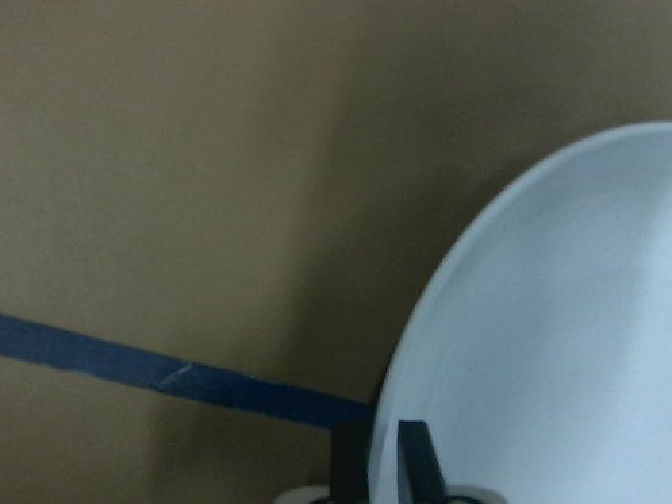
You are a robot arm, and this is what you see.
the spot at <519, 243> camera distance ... 7.6in.
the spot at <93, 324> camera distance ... 6.4in.
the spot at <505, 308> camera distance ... 7.8in.
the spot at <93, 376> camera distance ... 6.5in.
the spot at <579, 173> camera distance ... 7.5in.
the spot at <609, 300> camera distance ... 8.3in.
